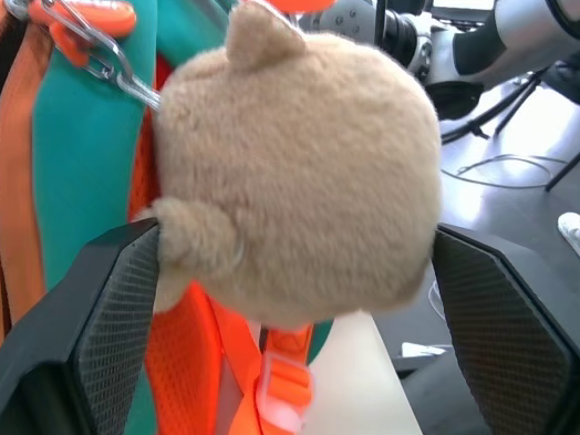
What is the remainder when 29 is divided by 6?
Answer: The remainder is 5.
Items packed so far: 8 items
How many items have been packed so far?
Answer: 8 items
depth from camera for the point at (259, 202)
[centimeters] Round it.
Answer: 9 cm
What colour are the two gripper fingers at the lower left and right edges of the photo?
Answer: The gripper fingers are black.
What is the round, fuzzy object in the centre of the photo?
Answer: It is a plush toy.
How do the metal clip at (95, 44) and the point at (19, 330) compare, which is closer to the camera?
Answer: the point at (19, 330)
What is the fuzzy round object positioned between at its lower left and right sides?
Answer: It is between the two fingers of the gripper.
